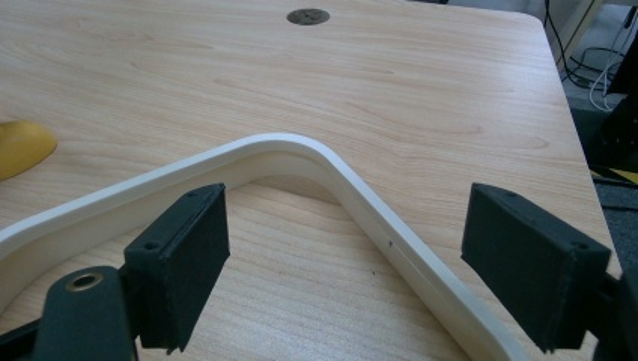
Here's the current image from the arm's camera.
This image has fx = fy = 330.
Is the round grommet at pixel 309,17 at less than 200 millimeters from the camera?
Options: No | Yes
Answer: No
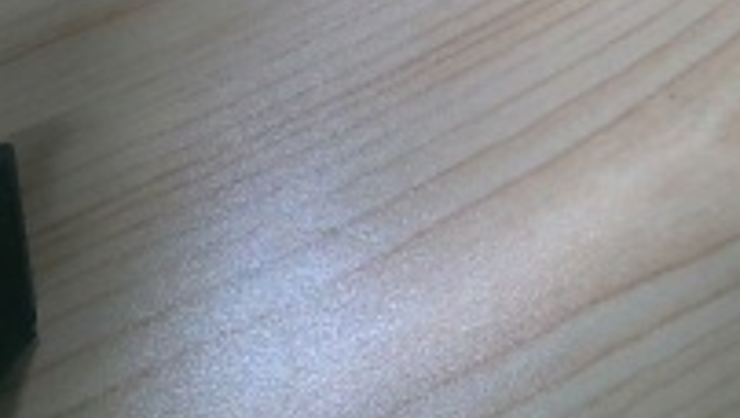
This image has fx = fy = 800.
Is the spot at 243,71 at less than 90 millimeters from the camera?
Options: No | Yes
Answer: No
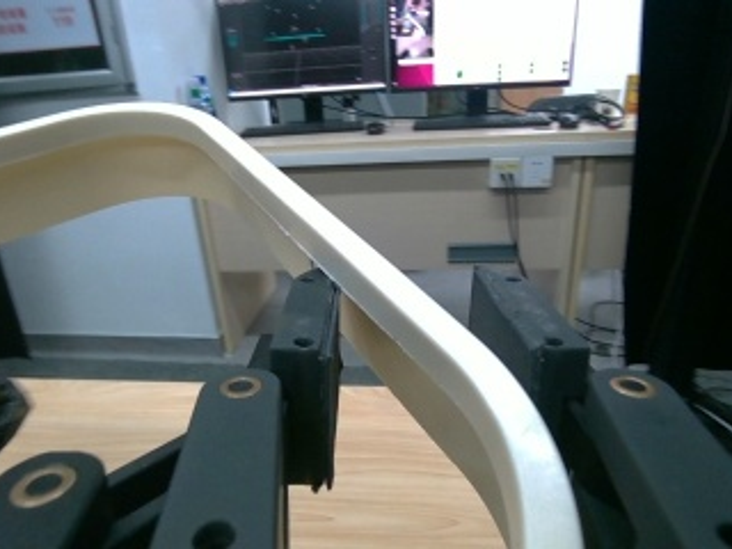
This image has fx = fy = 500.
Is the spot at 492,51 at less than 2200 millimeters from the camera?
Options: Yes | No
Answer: Yes
